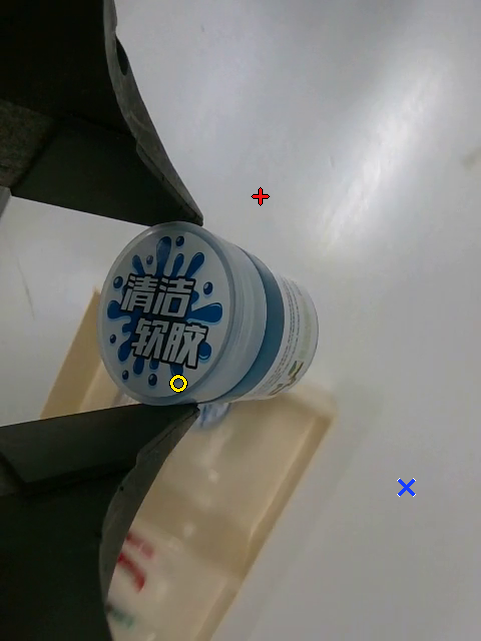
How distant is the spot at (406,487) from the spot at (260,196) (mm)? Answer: Around 300 mm.
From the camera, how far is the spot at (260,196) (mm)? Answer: About 365 mm from the camera.
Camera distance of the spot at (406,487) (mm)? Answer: Maybe 359 mm.
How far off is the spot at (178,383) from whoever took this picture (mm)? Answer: Maybe 121 mm.
